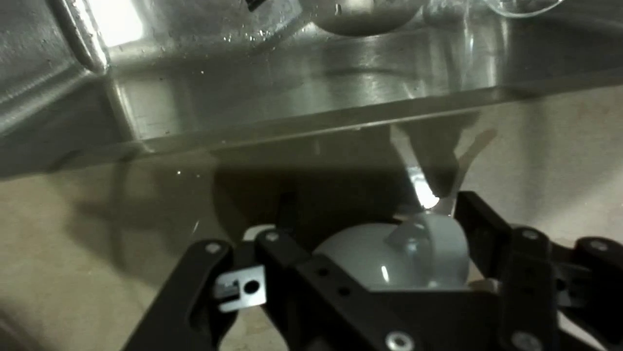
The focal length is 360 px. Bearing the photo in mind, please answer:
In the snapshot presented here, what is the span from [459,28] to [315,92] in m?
0.133

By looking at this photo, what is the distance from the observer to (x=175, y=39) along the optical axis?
30.6 centimetres

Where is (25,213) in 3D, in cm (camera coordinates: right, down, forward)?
(-13.7, 1.8, 16.9)

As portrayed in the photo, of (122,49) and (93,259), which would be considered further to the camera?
(122,49)

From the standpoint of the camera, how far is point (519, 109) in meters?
0.153

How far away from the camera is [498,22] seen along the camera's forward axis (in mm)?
297

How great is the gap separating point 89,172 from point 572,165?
0.222 metres

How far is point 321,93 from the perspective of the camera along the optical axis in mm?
307

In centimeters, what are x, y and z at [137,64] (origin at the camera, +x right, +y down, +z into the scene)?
(-15.3, -9.7, 30.9)

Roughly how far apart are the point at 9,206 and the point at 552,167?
10.05 inches

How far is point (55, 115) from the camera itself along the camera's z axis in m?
0.238

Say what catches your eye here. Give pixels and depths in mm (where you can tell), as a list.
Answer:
- sink (243, 92): 306 mm
- glossy counter (575, 161): 167 mm
- mug (359, 254)

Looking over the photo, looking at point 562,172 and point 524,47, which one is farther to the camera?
point 524,47

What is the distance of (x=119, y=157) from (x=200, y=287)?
9.4 cm

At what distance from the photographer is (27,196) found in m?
0.165

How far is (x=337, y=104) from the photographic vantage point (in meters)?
0.307

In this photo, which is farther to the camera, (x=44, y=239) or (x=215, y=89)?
(x=215, y=89)

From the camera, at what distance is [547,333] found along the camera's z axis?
73 mm
